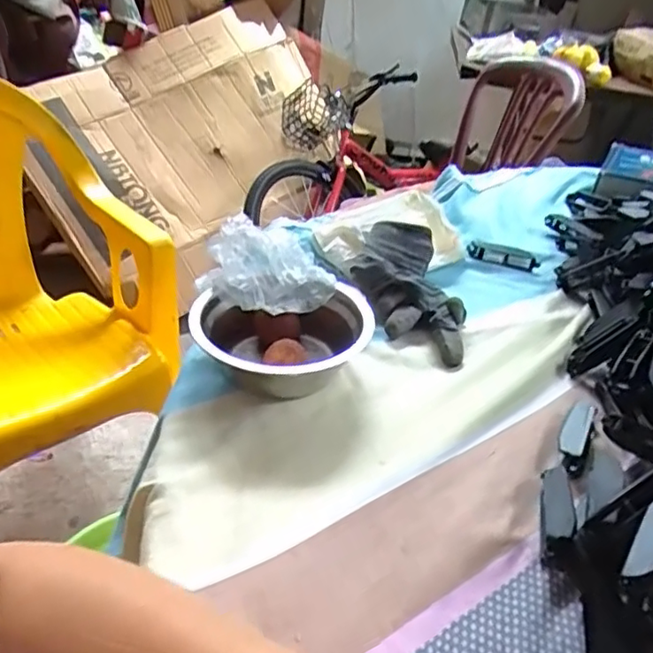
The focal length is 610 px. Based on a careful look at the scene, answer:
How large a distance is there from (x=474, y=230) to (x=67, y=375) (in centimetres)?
85.0

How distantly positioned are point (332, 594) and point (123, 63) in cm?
257.9

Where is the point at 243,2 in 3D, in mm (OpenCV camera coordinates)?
(-329, -1291, 2434)

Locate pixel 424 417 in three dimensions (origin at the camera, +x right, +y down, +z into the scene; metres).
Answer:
(0.073, 0.067, 0.453)

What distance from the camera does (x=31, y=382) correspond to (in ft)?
3.952

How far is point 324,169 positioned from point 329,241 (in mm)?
1716

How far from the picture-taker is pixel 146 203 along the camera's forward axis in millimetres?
2042

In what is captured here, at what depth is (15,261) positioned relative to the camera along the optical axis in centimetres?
131.3

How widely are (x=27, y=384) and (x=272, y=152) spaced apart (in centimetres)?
148.1

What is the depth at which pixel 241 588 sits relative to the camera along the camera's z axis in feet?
1.067

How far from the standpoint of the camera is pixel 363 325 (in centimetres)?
46.5

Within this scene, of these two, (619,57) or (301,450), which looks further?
(619,57)

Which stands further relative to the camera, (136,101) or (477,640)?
(136,101)

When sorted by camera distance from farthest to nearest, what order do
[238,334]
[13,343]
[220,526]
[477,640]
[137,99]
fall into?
[137,99] > [13,343] > [238,334] > [220,526] > [477,640]

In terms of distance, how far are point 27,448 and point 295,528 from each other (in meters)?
0.830

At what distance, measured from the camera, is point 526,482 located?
407 mm

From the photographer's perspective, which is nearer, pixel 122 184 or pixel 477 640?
pixel 477 640

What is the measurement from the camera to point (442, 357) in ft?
1.687

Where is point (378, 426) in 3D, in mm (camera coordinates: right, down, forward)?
(37, 72, 437)

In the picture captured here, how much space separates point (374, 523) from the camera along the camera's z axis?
366 millimetres

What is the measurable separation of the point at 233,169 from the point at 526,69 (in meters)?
1.159

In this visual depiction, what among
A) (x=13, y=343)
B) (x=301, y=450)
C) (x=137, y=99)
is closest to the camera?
(x=301, y=450)

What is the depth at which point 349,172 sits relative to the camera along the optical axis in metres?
2.431
